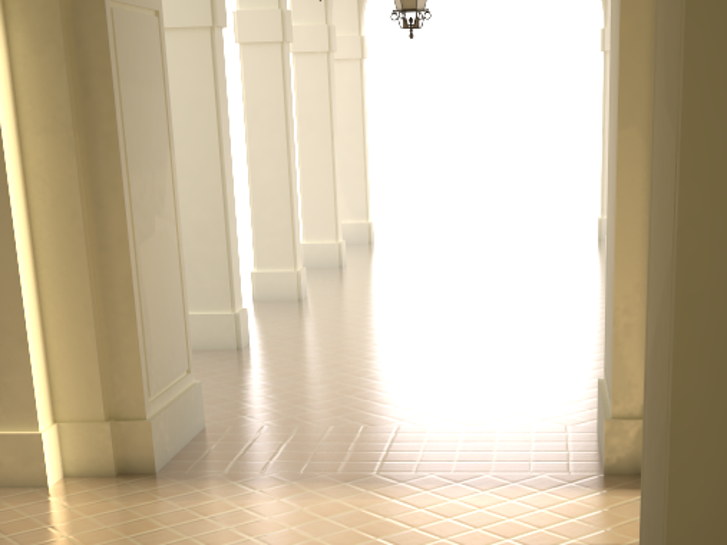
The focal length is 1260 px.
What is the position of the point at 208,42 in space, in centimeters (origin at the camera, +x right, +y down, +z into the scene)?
(-169, -247, 1471)

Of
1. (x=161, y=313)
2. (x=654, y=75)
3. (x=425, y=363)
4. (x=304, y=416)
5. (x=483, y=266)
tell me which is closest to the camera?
(x=654, y=75)

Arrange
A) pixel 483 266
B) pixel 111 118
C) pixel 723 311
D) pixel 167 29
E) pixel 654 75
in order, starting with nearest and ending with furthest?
pixel 723 311, pixel 654 75, pixel 111 118, pixel 167 29, pixel 483 266

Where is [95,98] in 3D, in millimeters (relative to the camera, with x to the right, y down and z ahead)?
(-1927, -1217, 9608)

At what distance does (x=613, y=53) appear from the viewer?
390 inches

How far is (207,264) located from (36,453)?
5.69m

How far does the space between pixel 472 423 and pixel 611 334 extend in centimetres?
200

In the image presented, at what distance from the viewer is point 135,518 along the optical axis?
28.7 feet

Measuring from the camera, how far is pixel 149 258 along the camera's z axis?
10.2 m

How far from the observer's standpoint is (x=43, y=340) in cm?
979

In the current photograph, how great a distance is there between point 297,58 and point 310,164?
172 centimetres

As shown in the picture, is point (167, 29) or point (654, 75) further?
point (167, 29)

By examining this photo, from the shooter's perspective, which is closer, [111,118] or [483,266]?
[111,118]

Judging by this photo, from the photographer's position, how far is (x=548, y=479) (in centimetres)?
928

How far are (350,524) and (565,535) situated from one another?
1.47 metres

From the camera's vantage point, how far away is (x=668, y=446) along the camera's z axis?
4837 millimetres

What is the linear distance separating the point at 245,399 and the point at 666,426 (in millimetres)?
7813

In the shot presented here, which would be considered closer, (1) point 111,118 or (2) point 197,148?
(1) point 111,118

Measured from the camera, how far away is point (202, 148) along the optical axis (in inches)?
585

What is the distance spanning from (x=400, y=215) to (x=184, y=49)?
18276 millimetres

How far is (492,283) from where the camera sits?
19959 mm

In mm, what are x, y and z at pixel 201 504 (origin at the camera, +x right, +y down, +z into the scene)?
(-1179, 1661, 9023)

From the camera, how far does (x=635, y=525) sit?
815 centimetres
